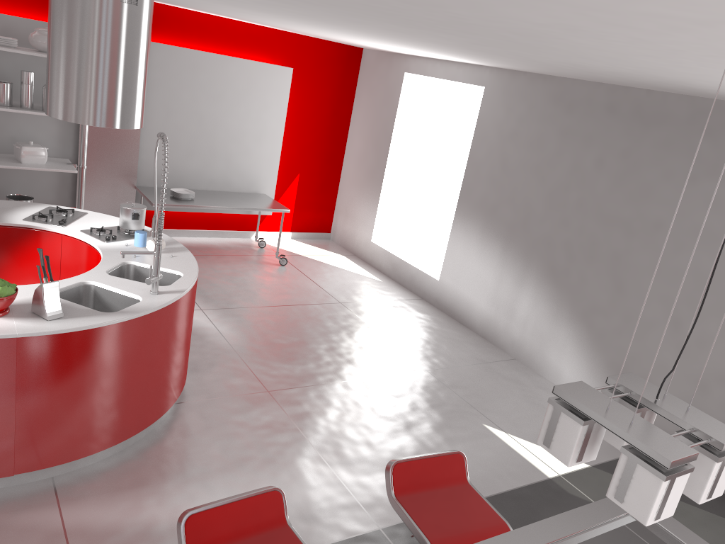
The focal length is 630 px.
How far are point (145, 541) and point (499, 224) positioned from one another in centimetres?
434

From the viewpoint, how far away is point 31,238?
4.44 metres

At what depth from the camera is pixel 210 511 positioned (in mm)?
2120

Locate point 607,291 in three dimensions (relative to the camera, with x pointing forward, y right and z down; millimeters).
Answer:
(5203, 2027, 161)

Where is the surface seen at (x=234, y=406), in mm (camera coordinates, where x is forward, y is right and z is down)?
(4327, -881, 925)

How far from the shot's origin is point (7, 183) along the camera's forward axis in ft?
20.6

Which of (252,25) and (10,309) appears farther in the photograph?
(252,25)

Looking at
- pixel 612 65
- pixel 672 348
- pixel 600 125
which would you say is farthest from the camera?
pixel 600 125

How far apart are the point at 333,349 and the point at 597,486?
235 cm

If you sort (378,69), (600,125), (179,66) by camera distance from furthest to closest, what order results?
(378,69) → (179,66) → (600,125)

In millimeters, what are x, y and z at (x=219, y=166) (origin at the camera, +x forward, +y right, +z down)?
(7368, -1674, -1234)

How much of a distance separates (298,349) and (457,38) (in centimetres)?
286

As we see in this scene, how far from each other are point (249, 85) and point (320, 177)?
1700 millimetres

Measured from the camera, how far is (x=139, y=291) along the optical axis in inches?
144

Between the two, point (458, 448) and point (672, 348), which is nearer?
point (458, 448)

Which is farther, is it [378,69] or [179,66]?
[378,69]

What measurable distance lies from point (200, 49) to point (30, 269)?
3.62m

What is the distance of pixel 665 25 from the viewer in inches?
68.7

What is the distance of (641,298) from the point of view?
4.95 meters

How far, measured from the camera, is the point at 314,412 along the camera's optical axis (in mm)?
4439

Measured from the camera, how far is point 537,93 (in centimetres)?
579

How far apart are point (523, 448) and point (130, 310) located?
9.38 feet

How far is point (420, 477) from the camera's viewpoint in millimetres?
2620
